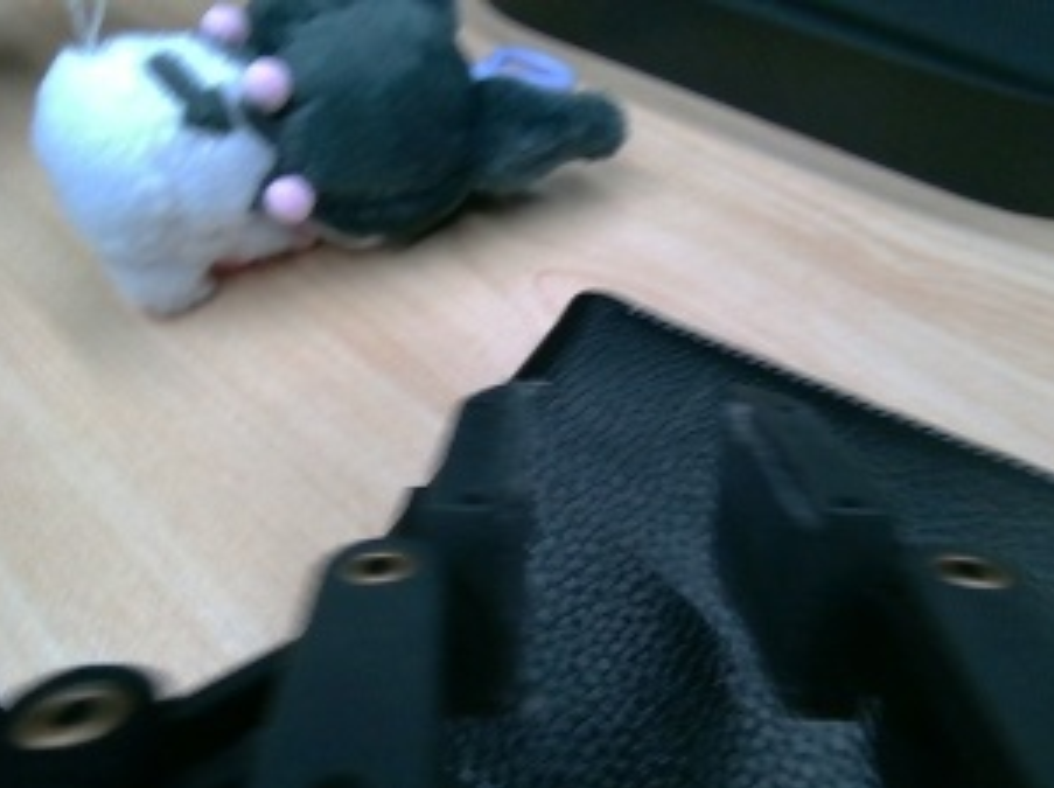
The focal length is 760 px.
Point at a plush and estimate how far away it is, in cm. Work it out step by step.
Location: (281, 131)
Edge pixels: (40, 157), (607, 157)
Size in the image = 607 - 40 = 567 px
True size ~ 12.6 cm
Distance = focal length * true size / size in the image = 760 * 12.6 / 567 = 16.9 cm
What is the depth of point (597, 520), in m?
0.129
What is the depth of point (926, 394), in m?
0.161
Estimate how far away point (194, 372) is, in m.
0.172
